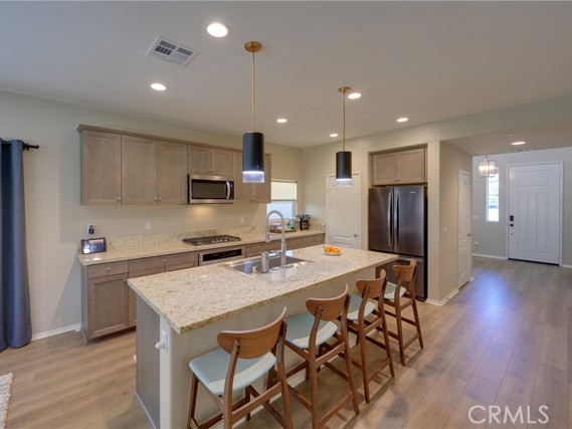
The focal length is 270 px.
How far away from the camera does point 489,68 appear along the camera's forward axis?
241cm

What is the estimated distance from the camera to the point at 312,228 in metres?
5.96

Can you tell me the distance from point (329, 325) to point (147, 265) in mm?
2310

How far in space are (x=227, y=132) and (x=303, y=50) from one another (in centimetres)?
275

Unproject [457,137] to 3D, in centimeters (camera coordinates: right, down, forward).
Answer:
(239, -108, 376)

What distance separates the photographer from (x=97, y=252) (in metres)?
3.31

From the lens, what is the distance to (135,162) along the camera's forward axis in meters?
3.48

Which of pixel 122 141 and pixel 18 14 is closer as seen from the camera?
pixel 18 14

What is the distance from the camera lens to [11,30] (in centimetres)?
193

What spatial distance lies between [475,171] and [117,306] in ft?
28.6

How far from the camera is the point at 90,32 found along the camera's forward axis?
6.37 feet

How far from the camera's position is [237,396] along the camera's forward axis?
6.32ft

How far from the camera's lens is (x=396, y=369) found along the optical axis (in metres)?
2.51

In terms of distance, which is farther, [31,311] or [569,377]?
[31,311]

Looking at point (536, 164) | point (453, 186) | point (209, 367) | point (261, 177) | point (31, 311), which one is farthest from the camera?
point (536, 164)

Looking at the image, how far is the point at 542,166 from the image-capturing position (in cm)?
639

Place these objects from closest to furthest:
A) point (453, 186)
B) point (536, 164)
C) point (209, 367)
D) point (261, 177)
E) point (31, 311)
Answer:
1. point (209, 367)
2. point (261, 177)
3. point (31, 311)
4. point (453, 186)
5. point (536, 164)

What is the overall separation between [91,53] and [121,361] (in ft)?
9.06

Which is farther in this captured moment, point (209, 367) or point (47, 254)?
point (47, 254)

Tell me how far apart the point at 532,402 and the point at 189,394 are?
8.42 ft

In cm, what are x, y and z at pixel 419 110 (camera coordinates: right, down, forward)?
(172, -134, 348)

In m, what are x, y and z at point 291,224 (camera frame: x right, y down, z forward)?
(0.12, 0.21, 5.77)

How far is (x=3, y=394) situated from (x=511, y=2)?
4556 mm
